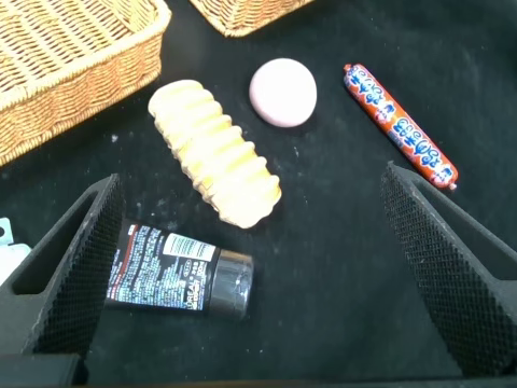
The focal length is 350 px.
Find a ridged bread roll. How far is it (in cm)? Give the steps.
Location: (224, 167)
Edges: (164, 86), (262, 216)
Span in pixels = √((262 - 164)² + (216 - 86)²) = 163 px
Physical span ≈ 14.3 cm
Distance from the camera = focal length × physical span / span in pixels = 350 × 14.3 / 163 = 30.7 cm
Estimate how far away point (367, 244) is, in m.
0.334
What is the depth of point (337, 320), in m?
0.297
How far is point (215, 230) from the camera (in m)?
0.301
